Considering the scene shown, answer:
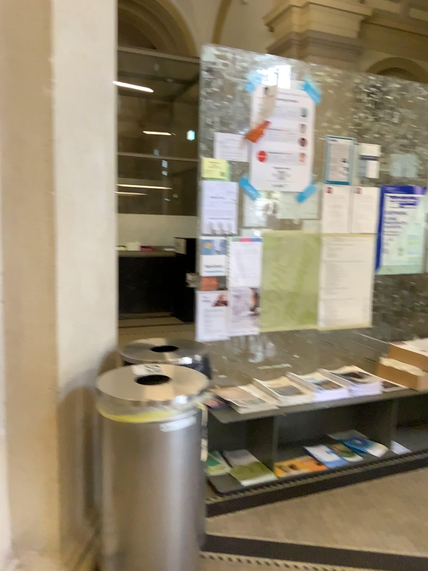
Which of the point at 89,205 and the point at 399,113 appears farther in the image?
the point at 399,113

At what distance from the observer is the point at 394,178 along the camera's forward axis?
10.4 ft

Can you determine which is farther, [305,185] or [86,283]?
[305,185]

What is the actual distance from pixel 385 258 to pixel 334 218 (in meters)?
0.51

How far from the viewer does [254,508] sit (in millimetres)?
2414

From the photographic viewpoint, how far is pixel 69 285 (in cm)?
160

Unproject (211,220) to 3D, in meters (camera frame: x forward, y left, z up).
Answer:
(2.70, 0.02, 0.36)

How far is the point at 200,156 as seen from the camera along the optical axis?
8.73 feet

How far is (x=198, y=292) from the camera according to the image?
2.75m

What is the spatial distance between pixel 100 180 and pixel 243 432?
1831 millimetres

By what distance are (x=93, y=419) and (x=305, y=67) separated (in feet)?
7.54

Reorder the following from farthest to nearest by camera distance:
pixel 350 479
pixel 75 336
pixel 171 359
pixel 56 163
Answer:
pixel 350 479
pixel 171 359
pixel 75 336
pixel 56 163

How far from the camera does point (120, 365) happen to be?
1.77 m

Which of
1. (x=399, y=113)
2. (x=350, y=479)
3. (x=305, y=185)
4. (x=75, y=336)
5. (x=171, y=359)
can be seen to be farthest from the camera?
(x=399, y=113)

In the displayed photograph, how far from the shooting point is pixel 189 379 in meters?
1.62

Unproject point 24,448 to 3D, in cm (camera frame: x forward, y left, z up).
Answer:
(159, 64, -55)

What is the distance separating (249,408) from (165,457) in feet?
3.96

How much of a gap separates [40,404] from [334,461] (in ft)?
6.19

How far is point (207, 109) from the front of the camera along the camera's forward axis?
2.63m

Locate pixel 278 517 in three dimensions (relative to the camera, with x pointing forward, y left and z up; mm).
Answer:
(2336, -315, -1152)

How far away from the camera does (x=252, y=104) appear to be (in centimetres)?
272

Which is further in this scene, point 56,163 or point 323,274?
point 323,274

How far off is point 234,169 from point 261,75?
0.55 metres
